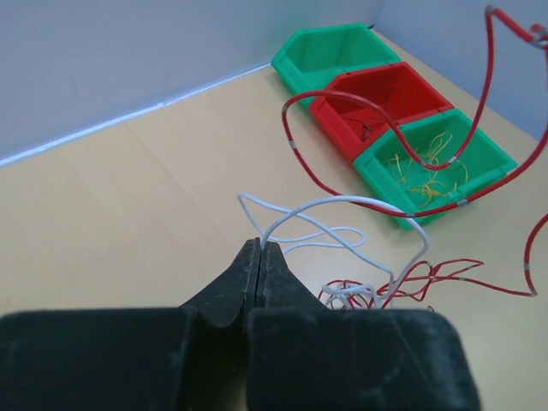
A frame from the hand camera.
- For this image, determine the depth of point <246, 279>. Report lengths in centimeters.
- About 9.7 centimeters
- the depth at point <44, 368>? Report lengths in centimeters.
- About 3.1 centimeters
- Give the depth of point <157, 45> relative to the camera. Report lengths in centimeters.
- About 43.3 centimeters
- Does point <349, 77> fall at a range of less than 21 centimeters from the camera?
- No
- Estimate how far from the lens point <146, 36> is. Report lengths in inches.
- About 16.3 inches
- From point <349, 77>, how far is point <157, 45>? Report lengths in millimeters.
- About 272 millimeters
